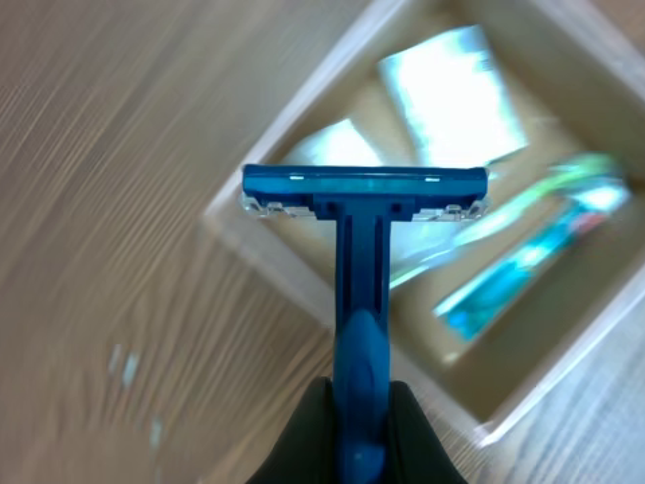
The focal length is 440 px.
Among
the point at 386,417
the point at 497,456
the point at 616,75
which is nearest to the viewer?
the point at 386,417

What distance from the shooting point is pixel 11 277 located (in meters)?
0.356

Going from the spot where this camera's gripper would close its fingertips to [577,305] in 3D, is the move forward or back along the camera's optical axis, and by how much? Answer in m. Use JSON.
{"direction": "forward", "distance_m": 0.132}

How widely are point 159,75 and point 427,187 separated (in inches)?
12.09

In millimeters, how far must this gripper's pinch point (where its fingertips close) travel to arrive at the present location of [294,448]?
33

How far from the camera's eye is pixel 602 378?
0.306 meters

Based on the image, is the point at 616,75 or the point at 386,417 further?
the point at 616,75

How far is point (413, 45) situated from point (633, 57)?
0.157 m

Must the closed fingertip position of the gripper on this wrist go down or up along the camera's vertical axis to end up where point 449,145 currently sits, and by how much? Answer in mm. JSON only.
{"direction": "up", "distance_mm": 96}

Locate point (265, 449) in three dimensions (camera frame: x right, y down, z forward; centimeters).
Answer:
(-4.3, 16.1, 34.3)

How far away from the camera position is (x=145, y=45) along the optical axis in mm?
328

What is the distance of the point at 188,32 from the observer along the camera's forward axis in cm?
32.3

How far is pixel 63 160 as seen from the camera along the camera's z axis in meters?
0.343

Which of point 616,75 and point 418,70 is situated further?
point 418,70

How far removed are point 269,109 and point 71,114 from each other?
14.7 centimetres

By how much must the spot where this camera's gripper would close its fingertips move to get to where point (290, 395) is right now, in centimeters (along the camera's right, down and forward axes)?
(-3.2, 8.4, 24.2)

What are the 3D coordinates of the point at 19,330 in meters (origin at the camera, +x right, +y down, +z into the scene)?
(-0.232, 0.068, 0.359)

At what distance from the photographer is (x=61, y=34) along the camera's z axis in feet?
1.100

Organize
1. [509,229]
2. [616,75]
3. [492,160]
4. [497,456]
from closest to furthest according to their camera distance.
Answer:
[616,75], [492,160], [509,229], [497,456]

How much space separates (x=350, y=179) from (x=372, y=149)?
0.239 meters

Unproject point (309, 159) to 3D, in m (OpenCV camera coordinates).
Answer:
(-0.008, -0.059, 0.315)

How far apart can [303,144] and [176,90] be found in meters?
0.101

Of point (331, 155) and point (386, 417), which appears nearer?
point (386, 417)

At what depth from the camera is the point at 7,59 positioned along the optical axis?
0.341 metres

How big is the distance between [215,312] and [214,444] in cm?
10.5

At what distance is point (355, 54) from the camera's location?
305 millimetres

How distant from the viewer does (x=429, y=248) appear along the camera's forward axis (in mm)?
305
